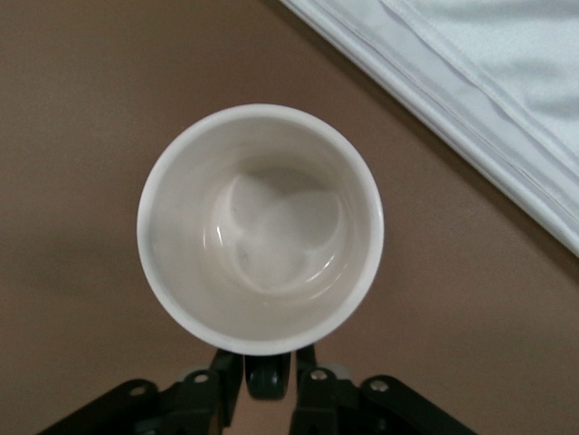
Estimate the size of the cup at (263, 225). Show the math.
Actual span ~ 9.2 cm
Opposite edges: (172, 317), (348, 141)
Span in the image = sqrt((348 - 172)**2 + (317 - 141)**2) = 249 px
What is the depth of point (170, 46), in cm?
22.1
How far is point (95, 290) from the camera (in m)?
0.220
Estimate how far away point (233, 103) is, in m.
0.217
